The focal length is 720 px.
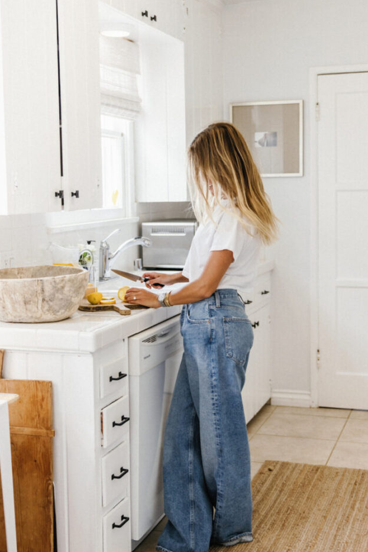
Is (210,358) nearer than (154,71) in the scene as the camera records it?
Yes

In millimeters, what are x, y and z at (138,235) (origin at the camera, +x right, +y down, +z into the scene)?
(-255, -227, 4020)

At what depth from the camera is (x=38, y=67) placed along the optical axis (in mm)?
2486

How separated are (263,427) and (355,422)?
0.56 metres

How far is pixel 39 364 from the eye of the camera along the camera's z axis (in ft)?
7.68

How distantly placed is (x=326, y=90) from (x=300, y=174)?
527 mm

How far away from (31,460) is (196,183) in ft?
3.68

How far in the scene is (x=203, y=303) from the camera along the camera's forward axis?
104 inches

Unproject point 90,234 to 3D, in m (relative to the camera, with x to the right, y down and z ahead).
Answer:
(-0.45, -0.20, 3.51)

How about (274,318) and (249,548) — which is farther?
(274,318)

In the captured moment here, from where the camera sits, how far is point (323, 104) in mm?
4375

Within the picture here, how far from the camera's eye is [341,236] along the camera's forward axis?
14.6 ft

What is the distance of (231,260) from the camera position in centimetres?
258

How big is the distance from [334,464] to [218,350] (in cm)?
141

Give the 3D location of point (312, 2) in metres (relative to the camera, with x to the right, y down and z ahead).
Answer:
(0.78, -1.65, 4.34)

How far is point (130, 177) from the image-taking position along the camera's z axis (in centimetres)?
398

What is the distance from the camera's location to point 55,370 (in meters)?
2.32

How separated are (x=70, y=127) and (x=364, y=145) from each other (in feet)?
7.32

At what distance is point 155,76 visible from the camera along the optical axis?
3.87m

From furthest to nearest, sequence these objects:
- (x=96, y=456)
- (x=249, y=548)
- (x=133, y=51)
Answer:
(x=133, y=51), (x=249, y=548), (x=96, y=456)

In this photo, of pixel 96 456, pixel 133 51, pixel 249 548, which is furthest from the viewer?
pixel 133 51

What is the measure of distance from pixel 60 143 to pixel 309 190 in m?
2.17

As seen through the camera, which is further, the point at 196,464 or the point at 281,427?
the point at 281,427
